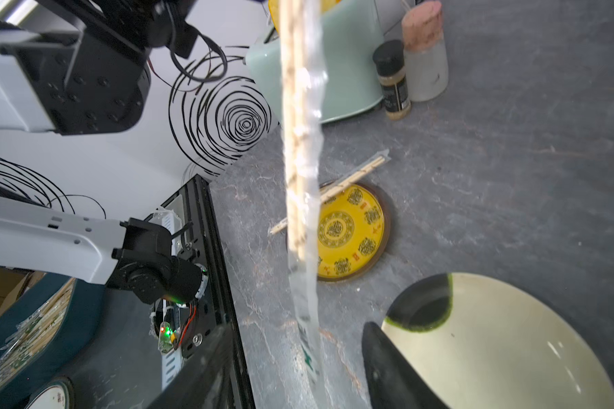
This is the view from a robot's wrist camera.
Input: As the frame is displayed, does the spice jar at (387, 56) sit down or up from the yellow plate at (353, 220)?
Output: up
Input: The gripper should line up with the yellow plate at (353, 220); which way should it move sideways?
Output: right
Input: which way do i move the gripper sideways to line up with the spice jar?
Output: right
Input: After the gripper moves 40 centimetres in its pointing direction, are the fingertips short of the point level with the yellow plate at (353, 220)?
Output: no
